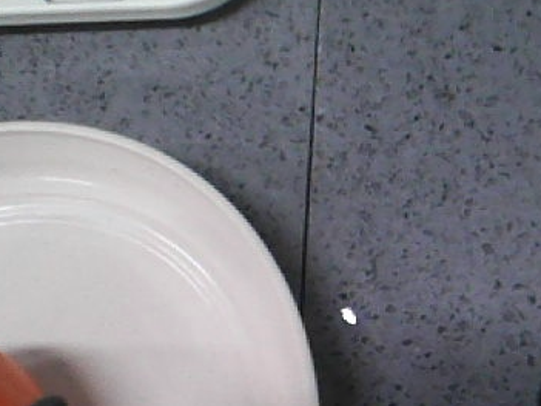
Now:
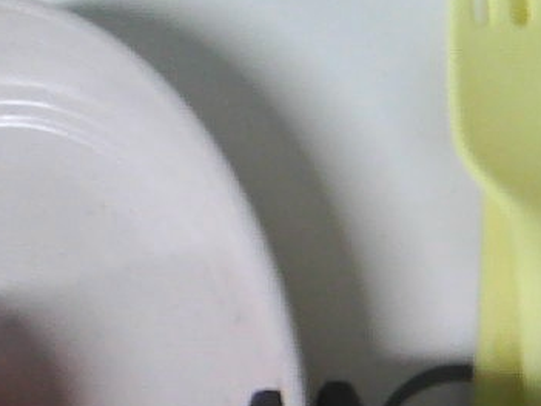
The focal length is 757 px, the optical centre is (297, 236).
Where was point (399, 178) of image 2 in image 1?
out of view
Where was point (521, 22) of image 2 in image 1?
out of view
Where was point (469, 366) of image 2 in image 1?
out of view
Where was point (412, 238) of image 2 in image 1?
out of view
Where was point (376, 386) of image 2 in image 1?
out of view
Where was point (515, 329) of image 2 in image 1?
out of view
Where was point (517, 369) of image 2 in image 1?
out of view
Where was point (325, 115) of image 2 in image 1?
out of view
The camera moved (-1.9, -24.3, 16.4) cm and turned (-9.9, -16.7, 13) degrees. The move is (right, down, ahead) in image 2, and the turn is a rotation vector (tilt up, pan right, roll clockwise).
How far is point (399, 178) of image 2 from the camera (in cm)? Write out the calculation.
Same point in image 1: out of view, so can't triangulate
Depth ≈ 13.4 cm
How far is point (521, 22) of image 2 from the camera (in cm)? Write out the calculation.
Same point in image 1: out of view, so can't triangulate
Depth ≈ 11.9 cm
